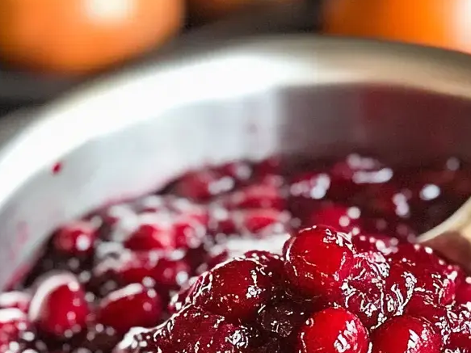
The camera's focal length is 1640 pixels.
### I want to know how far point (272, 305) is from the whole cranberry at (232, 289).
0.9 cm

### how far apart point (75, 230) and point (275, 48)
7.4 cm

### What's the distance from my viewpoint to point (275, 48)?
45.0 cm

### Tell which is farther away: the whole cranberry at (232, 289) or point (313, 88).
Point (313, 88)

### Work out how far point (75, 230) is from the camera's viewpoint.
43.6 cm

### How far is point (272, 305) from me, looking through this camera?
35.2 cm

